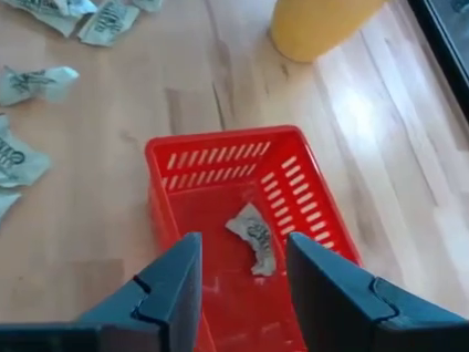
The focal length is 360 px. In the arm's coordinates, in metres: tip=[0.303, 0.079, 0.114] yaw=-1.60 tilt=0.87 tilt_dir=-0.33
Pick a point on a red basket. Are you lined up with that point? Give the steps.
Red basket: pixel (218, 171)
Where the gripper would land, going straight down: (165, 311)
Offset right in the picture ~ 0.026 m
Offset up in the picture ~ 0.091 m
Picture right, in the arm's axes = (cos(yaw), sin(yaw)) = (cos(-1.60), sin(-1.60)) = (-0.029, -1.000)
Picture up, in the arm's axes = (-sin(yaw), cos(yaw)) = (1.000, -0.029)
Move = offset right * picture right + offset up * picture up = 0.026 * (-0.029, -1.000) + 0.091 * (1.000, -0.029) = (0.090, -0.029) m
Target = tip + move = (0.303, 0.079) + (0.090, -0.029) = (0.393, 0.050) m
Distance to move = sqrt(0.090**2 + (-0.029)**2) = 0.095 m
Lined up (within 0.02 m)? 0.095 >= 0.02, so no
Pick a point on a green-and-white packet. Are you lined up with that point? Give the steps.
Green-and-white packet: pixel (12, 165)
Where the gripper would land, going straight down: (165, 311)
Offset right in the picture ~ -0.099 m
Offset up in the picture ~ 0.076 m
Picture right, in the arm's axes = (cos(yaw), sin(yaw)) = (cos(-1.60), sin(-1.60)) = (-0.029, -1.000)
Picture up, in the arm's axes = (-sin(yaw), cos(yaw)) = (1.000, -0.029)
Move = offset right * picture right + offset up * picture up = -0.099 * (-0.029, -1.000) + 0.076 * (1.000, -0.029) = (0.079, 0.097) m
Target = tip + move = (0.303, 0.079) + (0.079, 0.097) = (0.382, 0.176) m
Distance to move = sqrt(0.079**2 + 0.097**2) = 0.125 m
Lined up (within 0.02 m)? 0.125 >= 0.02, so no
